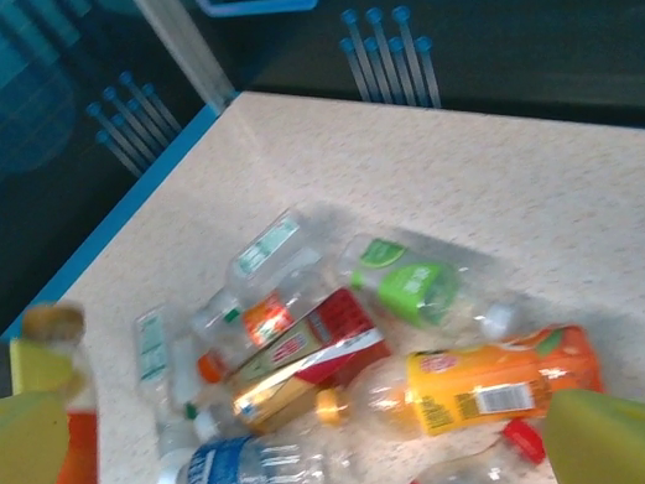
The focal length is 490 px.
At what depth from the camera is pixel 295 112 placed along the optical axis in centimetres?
73.5

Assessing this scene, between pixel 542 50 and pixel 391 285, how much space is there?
11.38 inches

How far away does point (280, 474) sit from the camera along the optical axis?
0.350 metres

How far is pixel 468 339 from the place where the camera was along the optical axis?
0.399 meters

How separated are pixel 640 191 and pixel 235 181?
478 mm

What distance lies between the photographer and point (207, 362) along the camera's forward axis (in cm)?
47.3

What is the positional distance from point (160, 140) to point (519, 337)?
683mm

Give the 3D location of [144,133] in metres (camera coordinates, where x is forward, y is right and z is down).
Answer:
(0.801, -0.302, -0.184)

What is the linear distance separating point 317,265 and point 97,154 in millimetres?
478

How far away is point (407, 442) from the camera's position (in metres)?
0.390

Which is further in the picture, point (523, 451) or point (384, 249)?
point (384, 249)

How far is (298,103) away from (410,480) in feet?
1.819

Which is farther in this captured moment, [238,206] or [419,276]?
[238,206]

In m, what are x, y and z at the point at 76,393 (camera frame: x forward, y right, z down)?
(0.301, -0.157, 0.097)

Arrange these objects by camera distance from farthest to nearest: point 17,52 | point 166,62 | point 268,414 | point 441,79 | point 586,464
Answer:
point 166,62 > point 17,52 > point 441,79 > point 268,414 > point 586,464

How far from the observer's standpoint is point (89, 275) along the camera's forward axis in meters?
0.687

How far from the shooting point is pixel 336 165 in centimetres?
62.6

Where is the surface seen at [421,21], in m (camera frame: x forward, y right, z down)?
(0.541, 0.110, -0.246)

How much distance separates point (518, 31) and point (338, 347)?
360 millimetres

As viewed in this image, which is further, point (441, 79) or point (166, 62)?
point (166, 62)

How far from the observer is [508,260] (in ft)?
1.491

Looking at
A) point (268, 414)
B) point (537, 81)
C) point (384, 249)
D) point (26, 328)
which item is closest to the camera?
point (26, 328)

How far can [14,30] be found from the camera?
2.035ft
